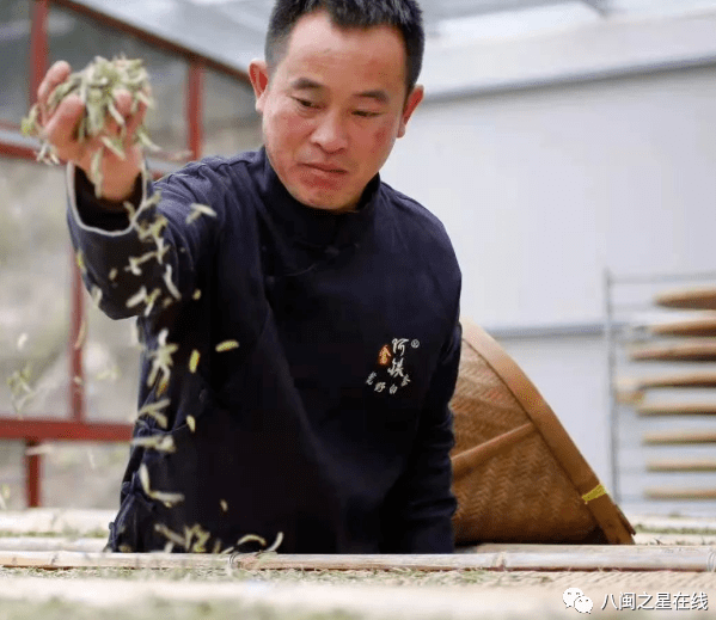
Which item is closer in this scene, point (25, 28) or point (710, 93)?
point (25, 28)

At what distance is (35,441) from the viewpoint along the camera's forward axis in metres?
4.95

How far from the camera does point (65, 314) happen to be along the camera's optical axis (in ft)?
16.7

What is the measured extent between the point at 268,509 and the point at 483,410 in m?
0.63

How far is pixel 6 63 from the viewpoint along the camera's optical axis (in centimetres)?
488

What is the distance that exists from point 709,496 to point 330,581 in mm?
4768

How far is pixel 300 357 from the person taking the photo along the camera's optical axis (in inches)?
63.7

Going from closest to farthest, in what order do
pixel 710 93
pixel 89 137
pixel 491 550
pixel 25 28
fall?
pixel 89 137 → pixel 491 550 → pixel 25 28 → pixel 710 93

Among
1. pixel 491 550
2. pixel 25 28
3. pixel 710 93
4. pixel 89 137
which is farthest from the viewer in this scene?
pixel 710 93

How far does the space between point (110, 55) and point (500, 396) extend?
12.6ft

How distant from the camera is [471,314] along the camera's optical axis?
6.85 m

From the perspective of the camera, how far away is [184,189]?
4.96 ft

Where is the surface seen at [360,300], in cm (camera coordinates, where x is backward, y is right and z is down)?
(-165, 0, -1)

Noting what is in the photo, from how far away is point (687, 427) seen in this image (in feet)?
21.0

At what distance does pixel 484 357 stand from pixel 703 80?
4529 millimetres

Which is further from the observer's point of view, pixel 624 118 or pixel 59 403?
pixel 624 118

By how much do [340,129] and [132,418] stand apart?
0.46 meters

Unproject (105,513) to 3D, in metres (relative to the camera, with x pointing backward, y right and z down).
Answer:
(-2.91, -0.58, 0.47)

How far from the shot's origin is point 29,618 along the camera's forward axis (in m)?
0.74

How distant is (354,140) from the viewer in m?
1.46

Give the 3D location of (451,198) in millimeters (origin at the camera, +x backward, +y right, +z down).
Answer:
(-6887, 509, -607)

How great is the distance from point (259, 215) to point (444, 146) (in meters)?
5.38
